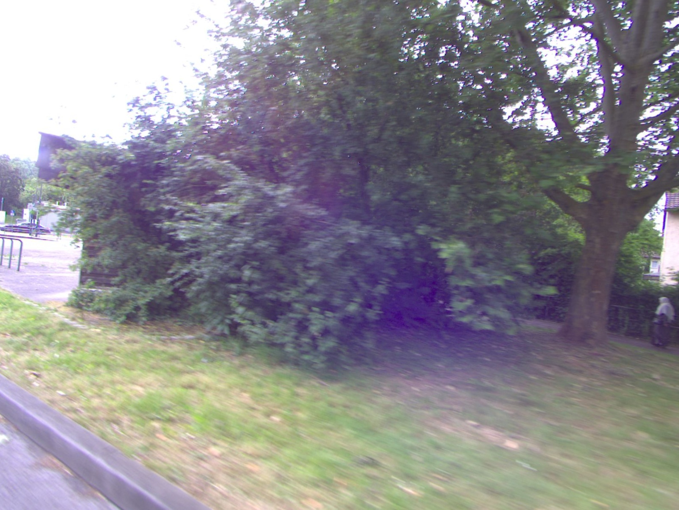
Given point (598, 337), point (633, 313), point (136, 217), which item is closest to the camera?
point (136, 217)

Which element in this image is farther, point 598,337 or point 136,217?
point 598,337

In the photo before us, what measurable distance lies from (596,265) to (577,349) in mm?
2150

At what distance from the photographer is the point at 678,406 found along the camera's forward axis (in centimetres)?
538

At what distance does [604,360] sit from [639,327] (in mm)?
9740

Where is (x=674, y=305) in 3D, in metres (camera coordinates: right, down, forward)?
(11.87, 1.73, 14.65)

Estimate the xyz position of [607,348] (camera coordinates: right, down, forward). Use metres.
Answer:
(5.85, 1.97, 9.02)

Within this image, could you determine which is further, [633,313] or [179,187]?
[633,313]

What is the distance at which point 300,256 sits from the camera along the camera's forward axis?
548 cm

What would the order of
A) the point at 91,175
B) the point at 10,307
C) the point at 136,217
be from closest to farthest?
the point at 91,175 < the point at 10,307 < the point at 136,217

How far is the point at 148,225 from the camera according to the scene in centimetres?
790

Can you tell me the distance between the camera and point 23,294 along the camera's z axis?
8.18 m

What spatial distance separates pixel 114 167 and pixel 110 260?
1.46 m

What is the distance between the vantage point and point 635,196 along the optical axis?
375 inches

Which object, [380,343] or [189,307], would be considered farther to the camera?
[189,307]

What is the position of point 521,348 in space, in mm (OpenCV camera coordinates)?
(3519, 1736, 7997)

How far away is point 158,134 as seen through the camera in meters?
6.90

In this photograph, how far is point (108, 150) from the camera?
626cm

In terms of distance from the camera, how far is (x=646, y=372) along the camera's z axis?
731cm

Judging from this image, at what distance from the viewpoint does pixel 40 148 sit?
7619 millimetres

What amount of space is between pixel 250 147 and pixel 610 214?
814cm

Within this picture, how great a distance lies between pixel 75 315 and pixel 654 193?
1185 cm

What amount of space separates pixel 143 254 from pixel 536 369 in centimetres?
650
